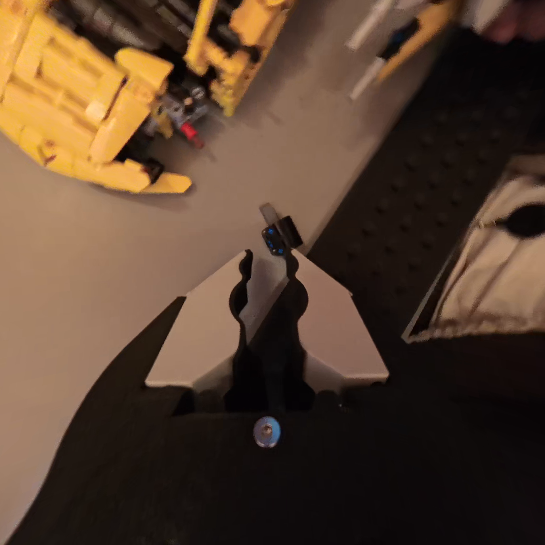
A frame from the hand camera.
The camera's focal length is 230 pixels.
Check whether the distance from the camera to point (106,86) is below 30 cm. Answer in JSON.
Answer:
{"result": true}
Please identify which of point (62,265) and point (279,127) is nearest the camera. Answer in JSON.
Answer:
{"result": "point (62,265)"}
Tell me by how much point (535,544) is farther from the camera than point (235,530). Use centimeters. Answer in JSON.
Answer:
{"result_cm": 8.7}
Looking at this photo, what's the depth of point (344,181)? Use centimeters. Answer in JSON.
Answer:
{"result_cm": 19.4}
For the log: distance between point (106,86) and point (344,181)? Use centimeters. Answer in JSON.
Answer:
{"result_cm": 16.6}
how far point (535,544) from point (62,265)
Use centimeters. Answer in JSON.
Answer:
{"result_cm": 32.2}
Please give distance of point (235,530) from point (279,127). Use centimeters. Answer in JSON.
Answer:
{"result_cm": 21.0}
What distance is point (254,127) from the camera at? Use centimeters. Answer in JSON.
Answer:
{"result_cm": 17.4}
